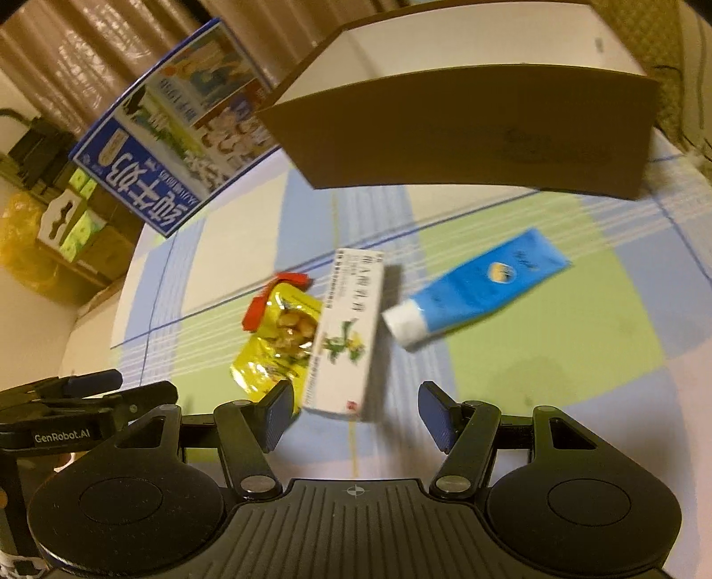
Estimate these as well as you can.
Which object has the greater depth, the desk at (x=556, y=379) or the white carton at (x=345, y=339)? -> The white carton, it's more distant.
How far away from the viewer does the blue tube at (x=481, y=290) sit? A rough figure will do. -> 22 centimeters.
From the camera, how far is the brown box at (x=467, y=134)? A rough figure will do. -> It's roughly 22 centimeters from the lens.
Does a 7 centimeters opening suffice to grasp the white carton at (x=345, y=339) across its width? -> Yes
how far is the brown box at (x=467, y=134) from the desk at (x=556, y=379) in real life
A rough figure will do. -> The distance is about 19 centimeters.
